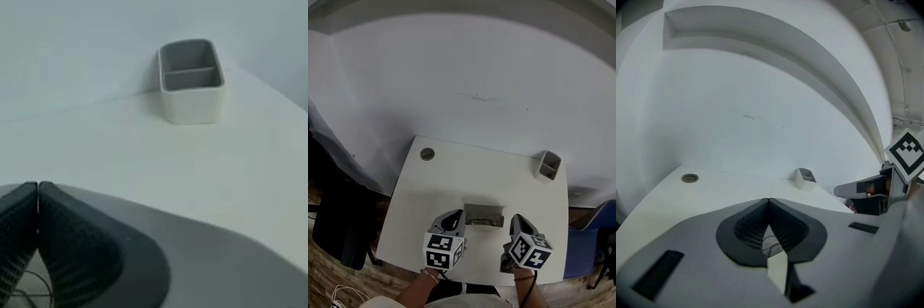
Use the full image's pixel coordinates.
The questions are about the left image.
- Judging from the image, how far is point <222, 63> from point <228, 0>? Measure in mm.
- 115 millimeters
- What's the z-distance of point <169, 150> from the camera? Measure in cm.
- 32.5 centimeters
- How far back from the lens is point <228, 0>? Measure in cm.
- 35.9 centimeters
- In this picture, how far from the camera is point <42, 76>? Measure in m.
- 0.342 meters
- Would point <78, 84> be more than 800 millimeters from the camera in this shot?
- no
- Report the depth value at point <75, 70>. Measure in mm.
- 355 millimeters
